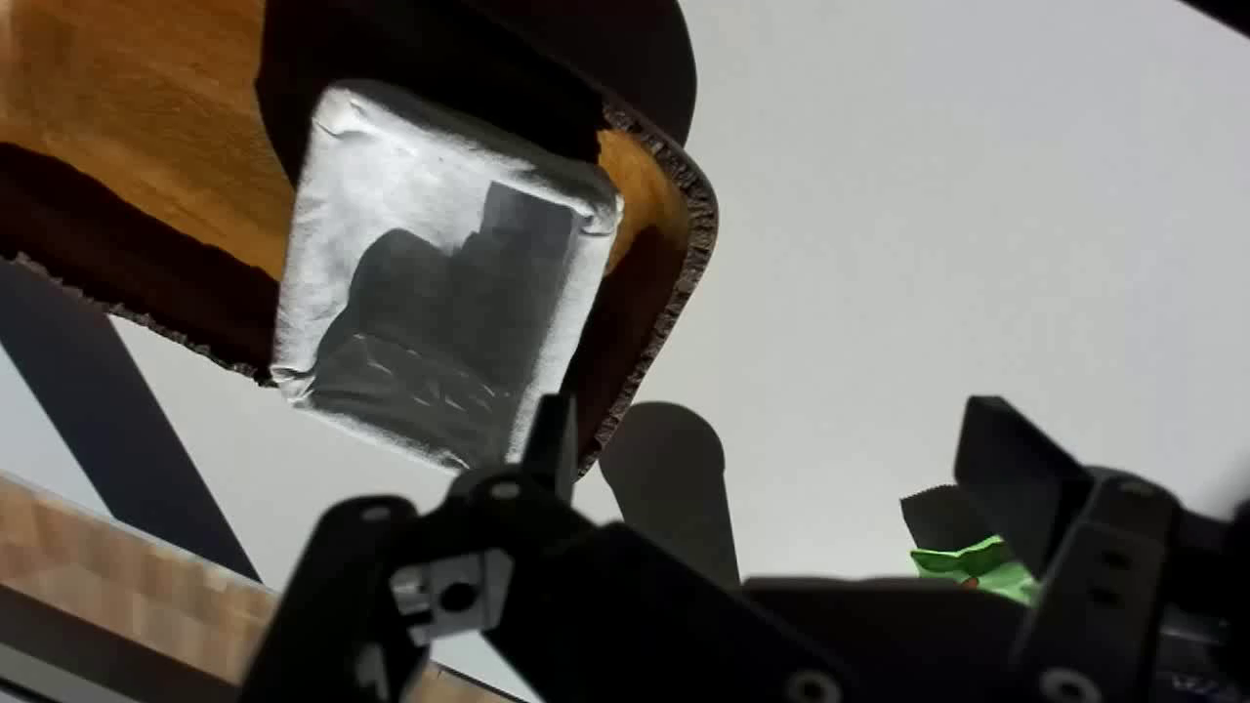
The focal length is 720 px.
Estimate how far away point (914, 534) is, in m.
0.49
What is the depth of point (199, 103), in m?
0.42
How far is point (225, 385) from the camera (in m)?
0.53
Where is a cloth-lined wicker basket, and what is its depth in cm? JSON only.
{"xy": [444, 278], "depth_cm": 42.9}
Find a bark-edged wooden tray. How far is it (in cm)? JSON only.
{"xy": [145, 128], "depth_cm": 43.4}
